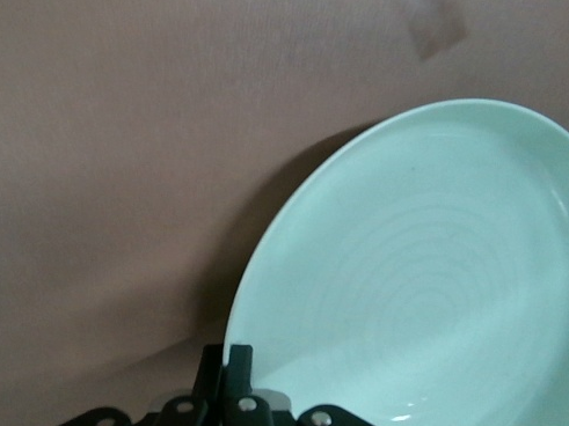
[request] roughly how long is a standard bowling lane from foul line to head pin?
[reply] About 60 feet (18 m)
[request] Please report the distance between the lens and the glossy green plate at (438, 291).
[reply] Maybe 186 mm.
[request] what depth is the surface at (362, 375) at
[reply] Maybe 182 mm.
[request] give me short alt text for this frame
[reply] Black gripper at edge of pale green plate
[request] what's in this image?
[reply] A pale mint-green plate sits on a plain brownish surface, with a black gripper at its rim near the bottom of the frame.
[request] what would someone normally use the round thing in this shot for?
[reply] It's normally used for serving or eating food.
